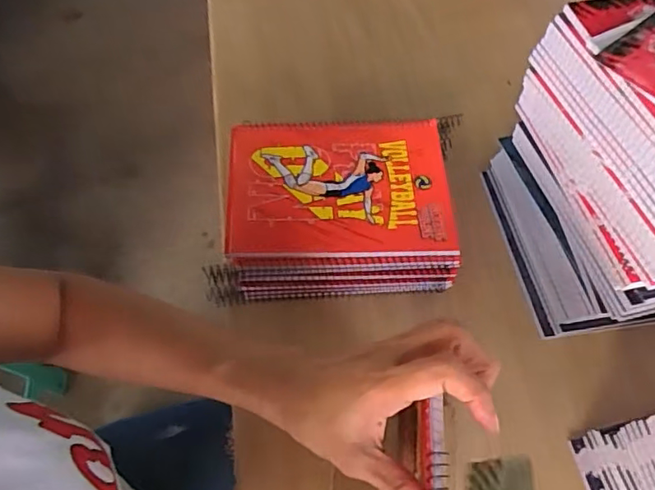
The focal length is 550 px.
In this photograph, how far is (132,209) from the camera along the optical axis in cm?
183.4

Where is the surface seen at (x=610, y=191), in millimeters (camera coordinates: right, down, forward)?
(215, -41, 416)

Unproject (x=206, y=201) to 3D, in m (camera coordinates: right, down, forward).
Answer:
(-0.406, -0.148, 1.842)

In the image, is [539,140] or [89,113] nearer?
[539,140]

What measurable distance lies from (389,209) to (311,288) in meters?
0.102

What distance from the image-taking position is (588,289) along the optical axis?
45.9cm

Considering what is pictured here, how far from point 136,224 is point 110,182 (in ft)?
0.833

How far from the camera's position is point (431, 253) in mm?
477

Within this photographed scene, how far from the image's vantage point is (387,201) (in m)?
0.500

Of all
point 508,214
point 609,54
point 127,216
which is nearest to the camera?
point 609,54

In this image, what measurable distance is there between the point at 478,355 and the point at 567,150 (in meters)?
0.233

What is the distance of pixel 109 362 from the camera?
1.333 ft

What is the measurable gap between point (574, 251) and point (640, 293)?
0.065 m

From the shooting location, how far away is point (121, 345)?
39.4cm

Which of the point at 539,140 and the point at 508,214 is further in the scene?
the point at 508,214

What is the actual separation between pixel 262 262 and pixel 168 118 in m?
1.834

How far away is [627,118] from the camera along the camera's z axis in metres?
0.385

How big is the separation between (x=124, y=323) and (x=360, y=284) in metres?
0.207

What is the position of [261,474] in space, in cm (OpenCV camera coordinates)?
(-5.5, 18.9, 45.1)

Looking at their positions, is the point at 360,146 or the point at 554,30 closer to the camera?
the point at 554,30

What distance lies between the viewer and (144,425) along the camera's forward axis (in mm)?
628

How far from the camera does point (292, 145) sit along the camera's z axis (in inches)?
20.86

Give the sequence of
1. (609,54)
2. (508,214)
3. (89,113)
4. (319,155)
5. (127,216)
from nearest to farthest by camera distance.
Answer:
(609,54), (319,155), (508,214), (127,216), (89,113)
